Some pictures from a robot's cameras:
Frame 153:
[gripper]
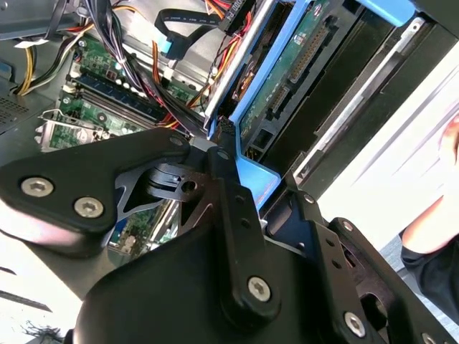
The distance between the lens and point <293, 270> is 3 inches.
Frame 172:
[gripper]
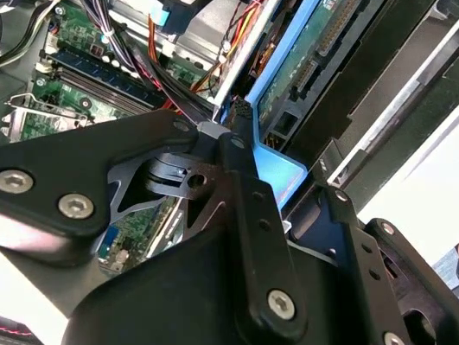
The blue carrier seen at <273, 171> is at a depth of 5 inches.
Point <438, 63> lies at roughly 6 inches from the camera.
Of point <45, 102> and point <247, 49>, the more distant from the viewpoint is point <45, 102>.
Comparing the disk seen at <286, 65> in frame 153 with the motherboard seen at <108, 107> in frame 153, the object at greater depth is the motherboard.
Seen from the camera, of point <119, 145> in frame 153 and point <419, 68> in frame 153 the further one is point <419, 68> in frame 153.
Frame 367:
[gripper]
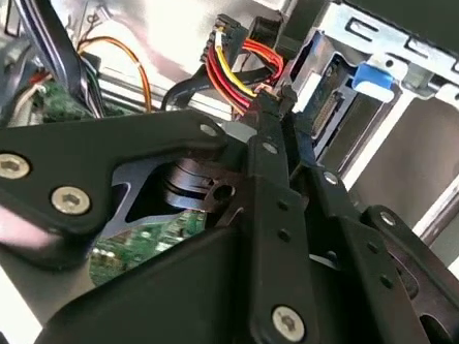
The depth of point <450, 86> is 7 inches.
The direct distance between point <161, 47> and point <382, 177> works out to 7 inches.
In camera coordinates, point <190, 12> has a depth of 12 inches.
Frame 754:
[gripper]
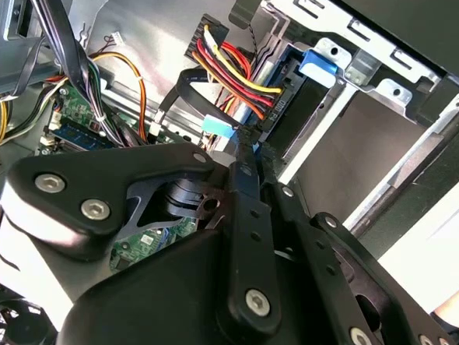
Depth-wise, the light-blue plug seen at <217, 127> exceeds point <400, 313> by 3 inches.
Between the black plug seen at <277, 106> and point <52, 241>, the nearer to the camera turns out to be point <52, 241>.
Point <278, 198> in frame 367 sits 4 inches from the camera.
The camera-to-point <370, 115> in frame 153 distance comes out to 7 inches.
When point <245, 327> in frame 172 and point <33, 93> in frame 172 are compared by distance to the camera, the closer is point <245, 327> in frame 172.
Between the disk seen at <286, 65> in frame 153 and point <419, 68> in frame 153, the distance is 4 inches.
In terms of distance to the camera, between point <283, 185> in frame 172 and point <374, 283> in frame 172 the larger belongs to point <283, 185> in frame 172.
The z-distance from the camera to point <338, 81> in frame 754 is 6 inches.
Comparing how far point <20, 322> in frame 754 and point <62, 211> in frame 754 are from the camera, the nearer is point <62, 211> in frame 754.
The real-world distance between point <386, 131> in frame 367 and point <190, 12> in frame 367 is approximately 7 inches.
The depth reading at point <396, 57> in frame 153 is 7 inches.
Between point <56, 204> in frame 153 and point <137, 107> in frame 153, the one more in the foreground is point <56, 204> in frame 153.
